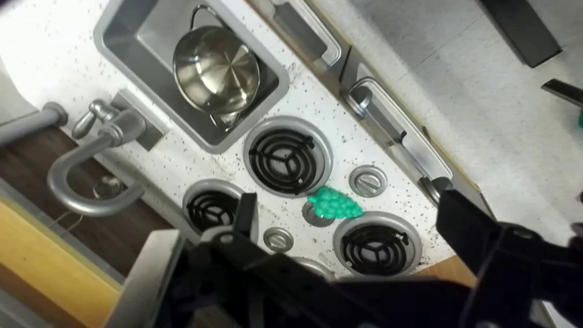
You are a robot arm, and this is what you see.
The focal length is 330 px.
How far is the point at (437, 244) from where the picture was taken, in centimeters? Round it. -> Looks like 52 cm.
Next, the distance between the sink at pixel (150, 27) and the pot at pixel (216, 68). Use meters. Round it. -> Looks like 0.14 m.
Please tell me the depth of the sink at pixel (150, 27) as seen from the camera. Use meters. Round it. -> 0.52 m from the camera.
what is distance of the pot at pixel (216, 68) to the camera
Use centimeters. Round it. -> 48 cm from the camera.
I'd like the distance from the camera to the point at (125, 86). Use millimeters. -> The depth is 506 mm.
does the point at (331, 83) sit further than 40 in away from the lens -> No.
